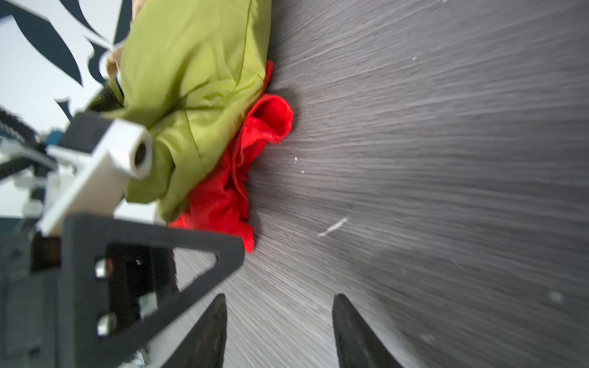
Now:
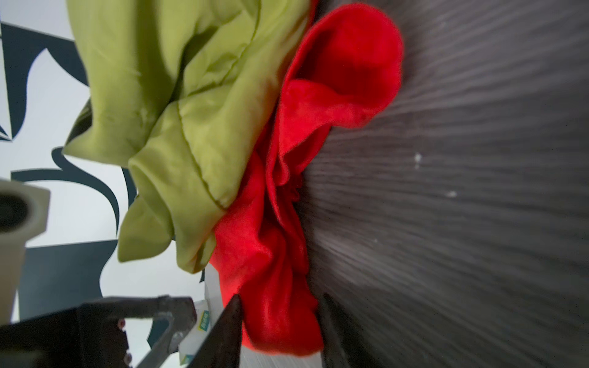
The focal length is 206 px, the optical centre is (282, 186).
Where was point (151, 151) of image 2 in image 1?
[170, 136]
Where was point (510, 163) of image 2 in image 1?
[315, 161]
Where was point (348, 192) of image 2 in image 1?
[270, 174]
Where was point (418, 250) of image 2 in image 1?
[292, 194]
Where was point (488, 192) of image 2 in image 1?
[310, 170]
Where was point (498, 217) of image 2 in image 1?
[311, 178]
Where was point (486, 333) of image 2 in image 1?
[305, 217]
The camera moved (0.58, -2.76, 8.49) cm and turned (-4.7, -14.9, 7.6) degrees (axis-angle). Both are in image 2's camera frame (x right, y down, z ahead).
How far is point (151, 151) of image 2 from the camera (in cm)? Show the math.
Match in image 1: (170, 136)
Lens distortion: small
With the camera's turn undone = (170, 136) rotated by (4.7, 14.9, -7.6) degrees = (224, 135)
Parallax in x = 224 − 151 = 73 px
Pixels from centre = 224 − 282 = -58 px
Depth = (focal length × move right − pixels from centre × move ahead) ÷ parallax = (206 × 0.58 − (-58) × 8.49) ÷ 73 = (119.48 − (-492.42)) ÷ 73 = 611.9 ÷ 73 = 8.4 cm
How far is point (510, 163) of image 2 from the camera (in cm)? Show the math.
Match in image 1: (315, 161)
Lens distortion: small
With the camera's turn undone = (315, 161) rotated by (4.7, 14.9, -7.6) degrees = (369, 133)
Parallax in x = 369 − 510 = -141 px
Pixels from centre = 369 − 282 = 87 px
Depth = (focal length × move right − pixels from centre × move ahead) ÷ parallax = (206 × 0.58 − 87 × 8.49) ÷ (-141) = (119.48 − 738.63) ÷ (-141) = -619.15 ÷ (-141) = 4.4 cm
